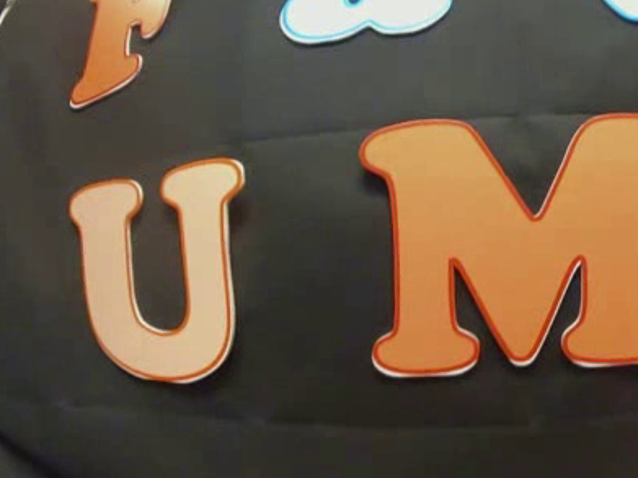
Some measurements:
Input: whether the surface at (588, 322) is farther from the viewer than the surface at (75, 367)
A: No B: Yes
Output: A
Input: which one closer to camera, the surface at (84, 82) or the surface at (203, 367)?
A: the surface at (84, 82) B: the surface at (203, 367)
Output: B
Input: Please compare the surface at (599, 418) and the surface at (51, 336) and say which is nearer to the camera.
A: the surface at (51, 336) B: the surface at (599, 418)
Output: B
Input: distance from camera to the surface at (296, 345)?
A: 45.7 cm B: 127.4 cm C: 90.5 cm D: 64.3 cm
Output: D
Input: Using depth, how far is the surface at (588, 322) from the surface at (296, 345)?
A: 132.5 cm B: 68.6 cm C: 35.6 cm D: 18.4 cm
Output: C
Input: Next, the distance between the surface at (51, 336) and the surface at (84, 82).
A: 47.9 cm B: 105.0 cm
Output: A
